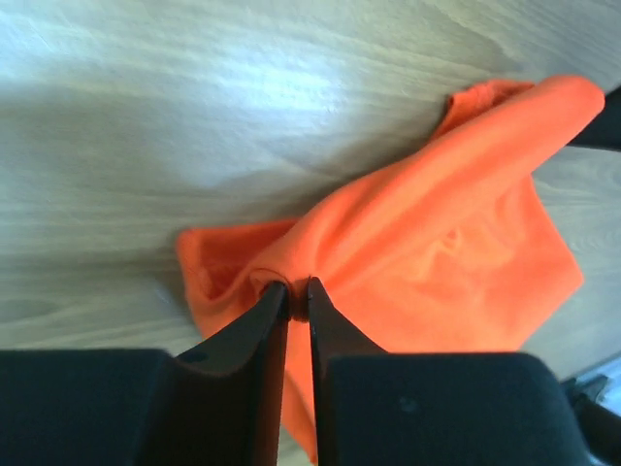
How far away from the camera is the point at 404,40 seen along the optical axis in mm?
195

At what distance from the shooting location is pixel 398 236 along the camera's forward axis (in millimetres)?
170

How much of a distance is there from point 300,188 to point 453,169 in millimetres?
74

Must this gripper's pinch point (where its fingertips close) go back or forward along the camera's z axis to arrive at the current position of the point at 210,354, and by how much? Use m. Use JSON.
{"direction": "back", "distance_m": 0.074}

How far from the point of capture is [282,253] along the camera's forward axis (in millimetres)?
140

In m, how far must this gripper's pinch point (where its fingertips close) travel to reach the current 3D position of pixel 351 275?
0.026

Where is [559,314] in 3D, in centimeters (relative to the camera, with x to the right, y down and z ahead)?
(26.4, 8.2, 40.3)

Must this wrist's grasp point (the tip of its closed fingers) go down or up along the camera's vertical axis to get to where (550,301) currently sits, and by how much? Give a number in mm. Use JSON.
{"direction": "down", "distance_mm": 24}

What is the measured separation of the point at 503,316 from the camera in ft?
0.790

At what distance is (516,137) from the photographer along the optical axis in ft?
0.630

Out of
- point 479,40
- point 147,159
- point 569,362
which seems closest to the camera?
point 147,159

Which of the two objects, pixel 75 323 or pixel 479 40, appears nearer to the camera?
pixel 75 323

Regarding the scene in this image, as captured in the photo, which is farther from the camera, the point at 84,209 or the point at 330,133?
the point at 330,133

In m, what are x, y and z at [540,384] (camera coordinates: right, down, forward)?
(0.019, 0.012, 0.031)

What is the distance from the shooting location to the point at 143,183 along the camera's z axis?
0.149 m

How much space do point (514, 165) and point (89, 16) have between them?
0.627 ft

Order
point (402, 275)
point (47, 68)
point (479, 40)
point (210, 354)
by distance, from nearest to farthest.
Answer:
1. point (210, 354)
2. point (47, 68)
3. point (402, 275)
4. point (479, 40)

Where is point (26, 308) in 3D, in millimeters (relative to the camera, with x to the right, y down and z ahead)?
(-107, 26, 140)

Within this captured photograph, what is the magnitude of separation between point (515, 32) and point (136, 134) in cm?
23.5

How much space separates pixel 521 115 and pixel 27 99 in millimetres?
212

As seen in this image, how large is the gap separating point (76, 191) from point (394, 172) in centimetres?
12.8

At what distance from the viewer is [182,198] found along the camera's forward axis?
6.27 inches

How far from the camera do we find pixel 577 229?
0.365 metres

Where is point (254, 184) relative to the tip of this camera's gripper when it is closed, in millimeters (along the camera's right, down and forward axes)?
(-20, -43, 25)

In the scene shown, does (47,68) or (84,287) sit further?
(84,287)

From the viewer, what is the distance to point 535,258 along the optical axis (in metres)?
0.257

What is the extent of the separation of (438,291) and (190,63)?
0.555 feet
